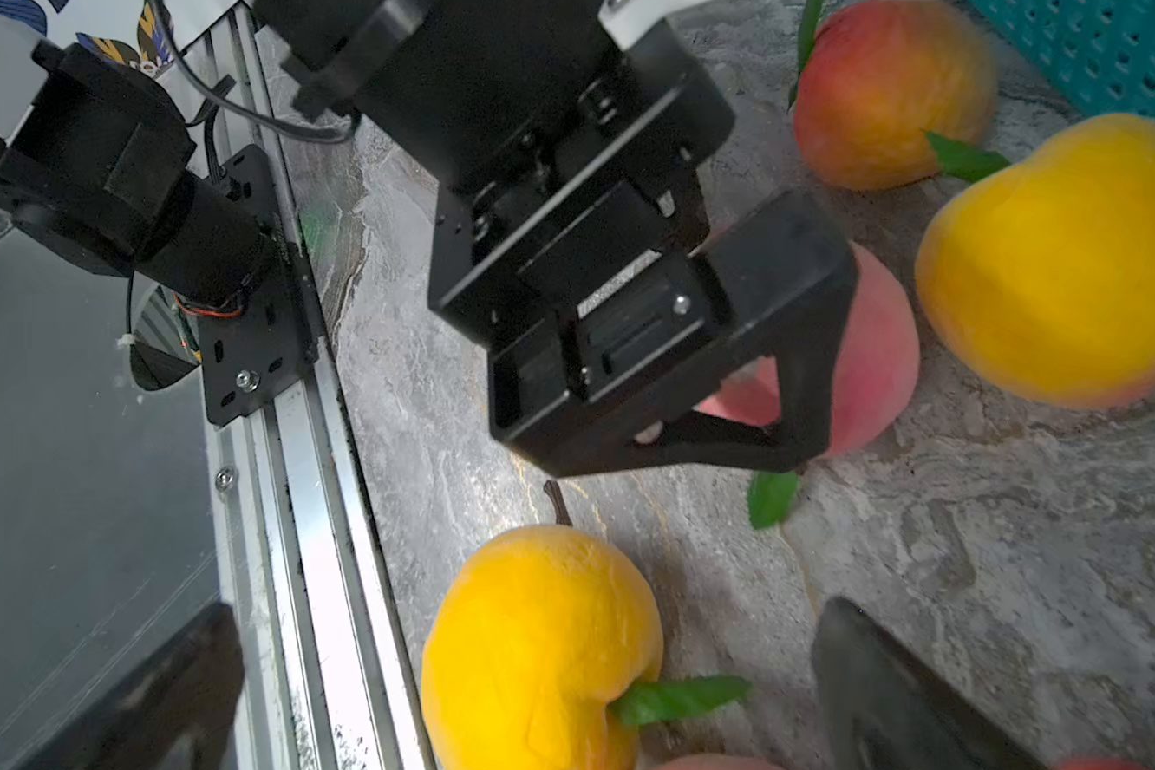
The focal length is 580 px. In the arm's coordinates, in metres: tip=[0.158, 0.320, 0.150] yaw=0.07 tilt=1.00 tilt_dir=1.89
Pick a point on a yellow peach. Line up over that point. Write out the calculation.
Yellow peach: at (537, 660)
Spot straight below the gripper: (653, 638)
Gap right in the picture ≈ -0.027 m
Gap up in the picture ≈ -0.006 m
Picture right, in the arm's axes = (cos(yaw), sin(yaw)) = (cos(0.07), sin(0.07)) = (0.998, 0.070)
Picture up, in the arm's axes = (-sin(yaw), cos(yaw)) = (-0.070, 0.998)
Move = gap right * picture right + gap up * picture up = -0.027 * (0.998, 0.070) + (-0.006) * (-0.070, 0.998) = (-0.027, -0.008) m
New position = tip + move = (0.158, 0.320) + (-0.027, -0.008) = (0.131, 0.312) m
Length of the move = sqrt((-0.027)^2 + (-0.008)^2) = 0.028 m
Lined up before moving (within 0.02 m)? 0.028 >= 0.02, so no
